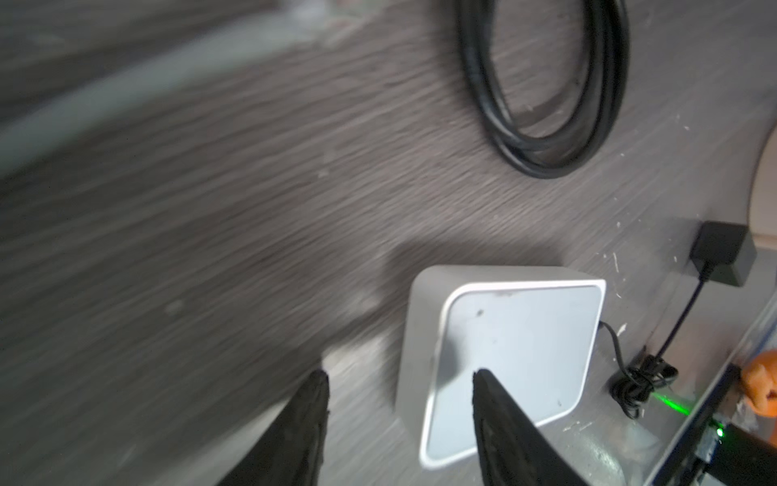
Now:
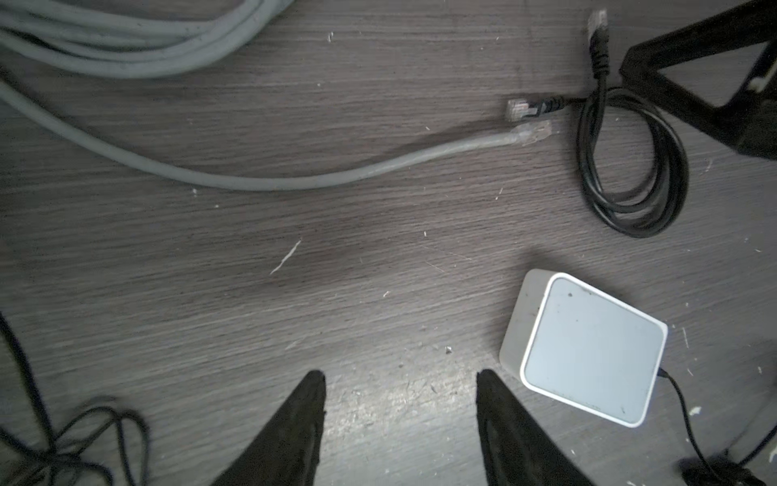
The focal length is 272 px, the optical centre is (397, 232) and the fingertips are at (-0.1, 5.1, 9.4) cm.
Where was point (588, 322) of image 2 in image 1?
[509, 332]
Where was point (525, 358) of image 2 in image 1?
[426, 434]
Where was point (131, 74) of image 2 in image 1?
out of view
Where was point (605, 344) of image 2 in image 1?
[535, 345]
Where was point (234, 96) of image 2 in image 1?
out of view
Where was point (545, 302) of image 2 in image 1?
[441, 345]
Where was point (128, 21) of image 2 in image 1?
out of view
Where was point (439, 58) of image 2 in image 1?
out of view
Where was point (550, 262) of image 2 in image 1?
[448, 248]
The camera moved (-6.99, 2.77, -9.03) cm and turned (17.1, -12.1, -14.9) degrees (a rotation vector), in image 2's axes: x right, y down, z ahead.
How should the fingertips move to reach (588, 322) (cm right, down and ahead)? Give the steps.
Same point in image 1: (509, 332)
Lens distortion: small
Corrected for the turn = (509, 332) rotated by (-17.1, 12.1, 14.9) degrees = (563, 507)
Disparity in y = 507 - 322 = 185 px
Pixels from centre = 507 - 232 = 275 px
Depth = (focal length * move down - pixels from centre * move ahead) / disparity = (272 * 2.77 - 275 * (-9.03)) / 185 = (753.44 - (-2483.25)) / 185 = 3236.69 / 185 = 17.5 cm
Right of the camera ~ 12.2 cm
Down from the camera ~ 5.5 cm
Offset = (right, down, depth) - fingertips = (12.2, 5.5, 17.5) - (-0.1, 5.1, 9.4) = (12.3, 0.4, 8.1) cm
If I closed now, would that point be between the fingertips? no
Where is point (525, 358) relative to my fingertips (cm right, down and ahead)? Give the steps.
Same point in image 1: (426, 434)
Lens distortion: small
Corrected for the turn = (426, 434) rotated by (-17.1, 12.1, 14.9) degrees = (419, 622)
Disparity in y = 622 - 358 = 264 px
Pixels from centre = 622 - 232 = 390 px
Depth = (focal length * move down - pixels from centre * move ahead) / disparity = (272 * 2.77 - 390 * (-9.03)) / 264 = (753.44 - (-3521.7)) / 264 = 4275.14 / 264 = 16.2 cm
Right of the camera ~ 7.6 cm
Down from the camera ~ 7.0 cm
Offset = (right, down, depth) - fingertips = (7.6, 7.0, 16.2) - (-0.1, 5.1, 9.4) = (7.7, 1.9, 6.8) cm
If I closed now, would that point be between the fingertips? no
